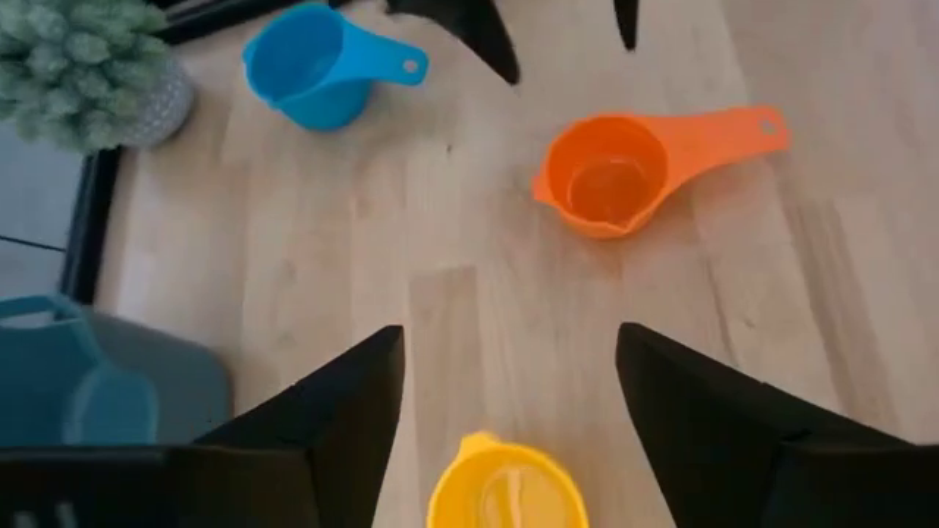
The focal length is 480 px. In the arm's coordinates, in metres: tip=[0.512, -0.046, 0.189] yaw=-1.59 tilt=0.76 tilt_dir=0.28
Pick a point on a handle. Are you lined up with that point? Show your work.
Handle: pixel (709, 140)
Going straight down, the gripper lands at: (580, 411)
Gap right in the image: about 0.085 m
Gap up in the image: about 0.138 m
Image right, in the arm's axes = (cos(yaw), sin(yaw)) = (cos(-1.59), sin(-1.59)) = (-0.019, -1.000)
Image up, in the arm's axes = (-sin(yaw), cos(yaw)) = (1.000, -0.019)
Move = gap right * image right + gap up * image up = 0.085 * (-0.019, -1.000) + 0.138 * (1.000, -0.019) = (0.136, -0.088) m
Target = tip + move = (0.512, -0.046) + (0.136, -0.088) = (0.648, -0.134) m
Length of the move = sqrt(0.136^2 + (-0.088)^2) = 0.162 m
Lined up (within 0.02 m)? 0.162 >= 0.02, so no
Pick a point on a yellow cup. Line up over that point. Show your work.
Yellow cup: pixel (506, 489)
Going straight down, the gripper lands at: (580, 411)
Gap right in the image: about -0.043 m
Gap up in the image: about -0.042 m
Image right, in the arm's axes = (cos(yaw), sin(yaw)) = (cos(-1.59), sin(-1.59)) = (-0.019, -1.000)
Image up, in the arm's axes = (-sin(yaw), cos(yaw)) = (1.000, -0.019)
Move = gap right * image right + gap up * image up = -0.043 * (-0.019, -1.000) + (-0.042) * (1.000, -0.019) = (-0.041, 0.044) m
Target = tip + move = (0.512, -0.046) + (-0.041, 0.044) = (0.471, -0.002) m
Length of the move = sqrt((-0.041)^2 + 0.044^2) = 0.060 m
Lined up before the move (within 0.02 m)? 0.060 >= 0.02, so no
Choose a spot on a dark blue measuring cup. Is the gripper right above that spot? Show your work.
Dark blue measuring cup: pixel (317, 59)
Going straight down, the gripper lands at: (580, 411)
Gap right in the image: about -0.183 m
Gap up in the image: about 0.278 m
Image right, in the arm's axes = (cos(yaw), sin(yaw)) = (cos(-1.59), sin(-1.59)) = (-0.019, -1.000)
Image up, in the arm's axes = (-sin(yaw), cos(yaw)) = (1.000, -0.019)
Move = gap right * image right + gap up * image up = -0.183 * (-0.019, -1.000) + 0.278 * (1.000, -0.019) = (0.281, 0.178) m
Target = tip + move = (0.512, -0.046) + (0.281, 0.178) = (0.793, 0.132) m
Length of the move = sqrt(0.281^2 + 0.178^2) = 0.333 m
Lined up (within 0.02 m)? 0.333 >= 0.02, so no
